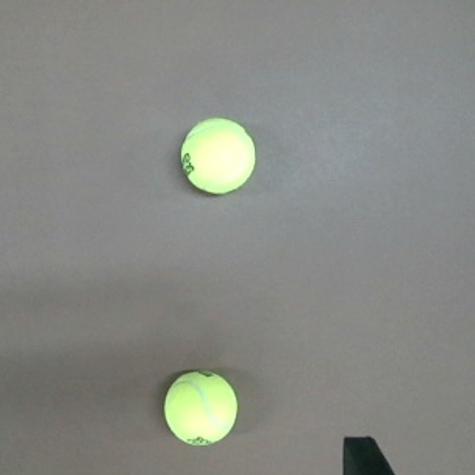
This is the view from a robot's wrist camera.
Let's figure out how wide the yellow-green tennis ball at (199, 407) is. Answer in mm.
65 millimeters
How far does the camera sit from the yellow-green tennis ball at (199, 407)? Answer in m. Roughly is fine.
0.54 meters
